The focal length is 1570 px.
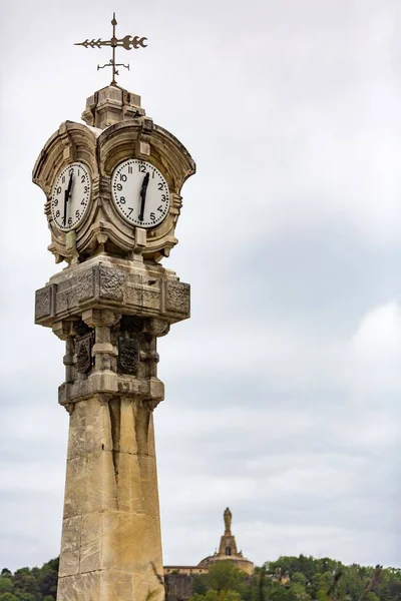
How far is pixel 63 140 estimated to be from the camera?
24625 mm

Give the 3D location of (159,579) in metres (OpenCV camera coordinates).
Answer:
(-0.48, 3.30, 18.52)

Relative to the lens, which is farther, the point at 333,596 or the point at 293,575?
the point at 293,575

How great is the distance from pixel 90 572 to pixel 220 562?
485 centimetres

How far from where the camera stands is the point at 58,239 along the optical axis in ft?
82.2

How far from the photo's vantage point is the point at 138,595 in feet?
75.3

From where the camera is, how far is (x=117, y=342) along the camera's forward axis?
23906 millimetres

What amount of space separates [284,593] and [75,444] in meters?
3.89

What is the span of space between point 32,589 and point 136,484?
190 feet

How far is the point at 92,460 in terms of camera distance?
23.3 metres

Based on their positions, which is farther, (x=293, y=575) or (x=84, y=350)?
(x=293, y=575)

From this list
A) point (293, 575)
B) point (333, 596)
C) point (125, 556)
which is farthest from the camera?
point (293, 575)

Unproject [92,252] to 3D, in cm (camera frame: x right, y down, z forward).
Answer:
(-167, -74, 2436)

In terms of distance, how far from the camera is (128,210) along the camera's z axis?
24.2 meters

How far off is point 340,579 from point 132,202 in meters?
10.1

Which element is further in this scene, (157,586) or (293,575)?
(293,575)

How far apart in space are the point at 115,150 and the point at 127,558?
20.3 feet

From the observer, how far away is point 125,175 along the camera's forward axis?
2420 cm

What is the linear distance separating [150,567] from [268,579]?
6154 millimetres

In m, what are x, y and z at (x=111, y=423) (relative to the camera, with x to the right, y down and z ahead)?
(-1.33, 1.84, 23.52)

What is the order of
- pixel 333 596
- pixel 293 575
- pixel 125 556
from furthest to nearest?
pixel 293 575
pixel 125 556
pixel 333 596

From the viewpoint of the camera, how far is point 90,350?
2392 centimetres

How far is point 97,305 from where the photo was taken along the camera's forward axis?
76.9 feet
